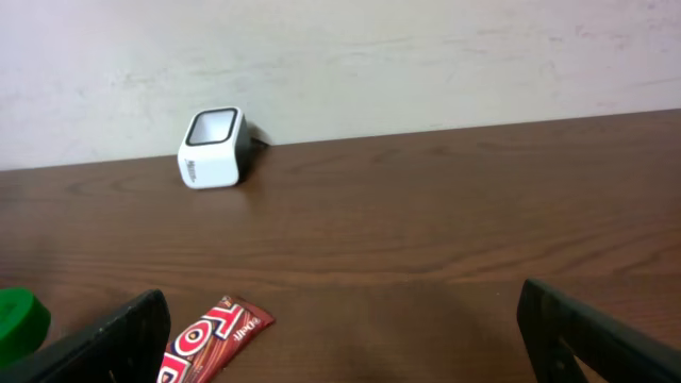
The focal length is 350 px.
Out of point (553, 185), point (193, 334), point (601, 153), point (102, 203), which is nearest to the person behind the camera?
point (193, 334)

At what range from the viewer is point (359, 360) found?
10.14 inches

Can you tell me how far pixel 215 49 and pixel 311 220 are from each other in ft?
1.05

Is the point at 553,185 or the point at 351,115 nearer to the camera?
the point at 553,185

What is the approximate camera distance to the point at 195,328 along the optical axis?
26.6 centimetres

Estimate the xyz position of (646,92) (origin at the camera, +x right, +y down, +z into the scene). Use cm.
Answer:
(46.2, -14.7, 51.1)

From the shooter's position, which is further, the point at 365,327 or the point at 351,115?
the point at 351,115

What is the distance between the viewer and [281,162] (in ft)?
1.81

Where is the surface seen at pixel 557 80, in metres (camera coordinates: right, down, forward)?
(0.331, -0.165, 0.515)

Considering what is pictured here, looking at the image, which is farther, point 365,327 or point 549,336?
point 365,327

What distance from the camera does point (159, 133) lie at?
61.2 cm

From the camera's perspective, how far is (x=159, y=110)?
0.59m

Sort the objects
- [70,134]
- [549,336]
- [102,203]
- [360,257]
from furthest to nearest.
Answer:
[70,134], [102,203], [360,257], [549,336]

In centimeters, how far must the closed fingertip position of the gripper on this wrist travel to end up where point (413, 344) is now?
19.6

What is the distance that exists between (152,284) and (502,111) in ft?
1.77

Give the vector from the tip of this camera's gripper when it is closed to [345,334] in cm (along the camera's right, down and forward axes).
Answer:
(0.7, 8.2, 18.3)

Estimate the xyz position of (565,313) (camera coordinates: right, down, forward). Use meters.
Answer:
(0.050, 0.027, 0.075)

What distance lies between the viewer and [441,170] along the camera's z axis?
47.2 cm

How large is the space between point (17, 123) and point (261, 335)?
67.6 centimetres

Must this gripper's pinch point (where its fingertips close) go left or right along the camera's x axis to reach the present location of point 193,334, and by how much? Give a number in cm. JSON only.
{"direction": "left", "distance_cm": 10.9}

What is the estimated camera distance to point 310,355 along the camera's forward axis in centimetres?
26.6

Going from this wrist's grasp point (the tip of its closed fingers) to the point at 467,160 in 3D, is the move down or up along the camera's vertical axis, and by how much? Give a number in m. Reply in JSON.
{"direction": "up", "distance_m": 0.077}

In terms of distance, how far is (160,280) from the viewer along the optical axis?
0.36 meters

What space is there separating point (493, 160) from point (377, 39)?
24.0 cm

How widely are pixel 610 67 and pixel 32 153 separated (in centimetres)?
100.9

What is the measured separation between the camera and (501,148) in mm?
503

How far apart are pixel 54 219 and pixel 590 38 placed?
0.80 meters
